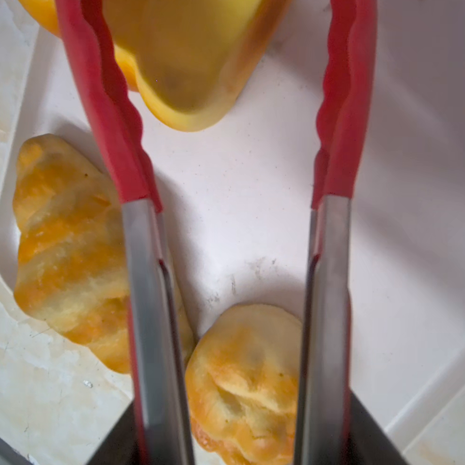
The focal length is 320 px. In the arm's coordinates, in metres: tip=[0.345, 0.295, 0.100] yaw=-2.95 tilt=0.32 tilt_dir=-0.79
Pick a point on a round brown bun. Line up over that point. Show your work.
Round brown bun: pixel (244, 362)
Spot straight below the gripper: (269, 284)
Gap right in the image ~ -0.007 m
Gap up in the image ~ -0.020 m
Image right, in the arm's axes = (cos(yaw), sin(yaw)) = (cos(-2.95), sin(-2.95)) = (-0.982, -0.190)
Image up, in the arm's axes = (-sin(yaw), cos(yaw)) = (0.190, -0.982)
Move = gap right * image right + gap up * image up = -0.007 * (-0.982, -0.190) + (-0.020) * (0.190, -0.982) = (0.003, 0.021) m
Target = tip + move = (0.345, 0.295) + (0.003, 0.021) = (0.348, 0.316) m
Length of the move = sqrt(0.003**2 + 0.021**2) = 0.021 m
Lined up to begin with (within 0.02 m)? 0.021 >= 0.02, so no
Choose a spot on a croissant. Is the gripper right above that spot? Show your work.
Croissant: pixel (71, 289)
Spot straight below the gripper: (269, 284)
Gap right in the image ~ -0.087 m
Gap up in the image ~ 0.011 m
Image right, in the arm's axes = (cos(yaw), sin(yaw)) = (cos(-2.95), sin(-2.95)) = (-0.982, -0.190)
Image up, in the arm's axes = (-sin(yaw), cos(yaw)) = (0.190, -0.982)
Move = gap right * image right + gap up * image up = -0.087 * (-0.982, -0.190) + 0.011 * (0.190, -0.982) = (0.088, 0.006) m
Target = tip + move = (0.345, 0.295) + (0.088, 0.006) = (0.433, 0.301) m
Length of the move = sqrt(0.088**2 + 0.006**2) = 0.088 m
Lined up (within 0.02 m)? 0.088 >= 0.02, so no
